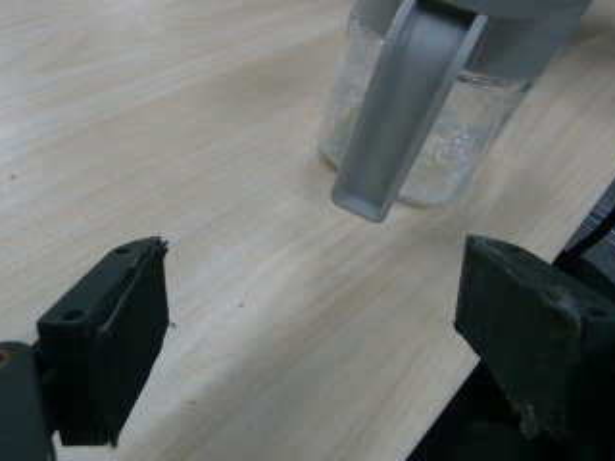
1. How far away from the viewer does the spot at (398, 24) sit (inches)? Number only.
4.7
2. how far away is the spot at (175, 212) from the camera in this shot
Use inches. Number only.
6.7
3. What's the camera depth reading for the spot at (498, 266) (inches)? Number only.
3.4
